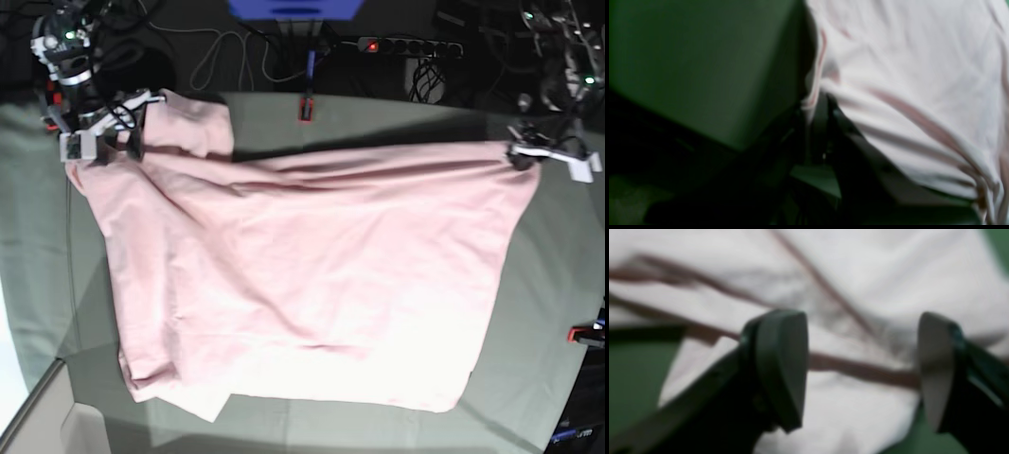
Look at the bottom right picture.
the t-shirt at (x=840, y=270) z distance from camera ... 8.3 inches.
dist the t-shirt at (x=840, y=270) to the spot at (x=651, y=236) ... 6.1 inches.
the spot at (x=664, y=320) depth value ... 9.4 inches.
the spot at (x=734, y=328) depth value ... 8.6 inches.
